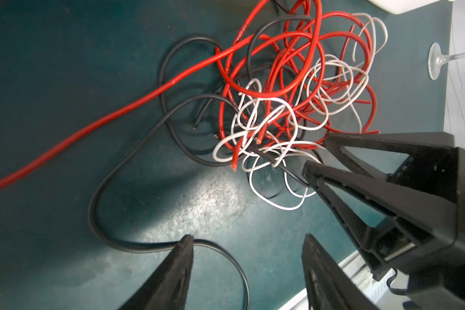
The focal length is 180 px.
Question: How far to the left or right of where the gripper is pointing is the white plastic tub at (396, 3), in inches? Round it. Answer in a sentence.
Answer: The lateral shift required before the jaws line up with the white plastic tub at (396, 3) is 8 in to the right.

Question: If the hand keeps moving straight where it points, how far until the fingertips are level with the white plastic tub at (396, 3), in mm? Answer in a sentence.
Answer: In the gripper's forward direction, the gap from the tips to the white plastic tub at (396, 3) measures 211 mm.

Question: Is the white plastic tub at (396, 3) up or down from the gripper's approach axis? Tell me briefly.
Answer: Move up.

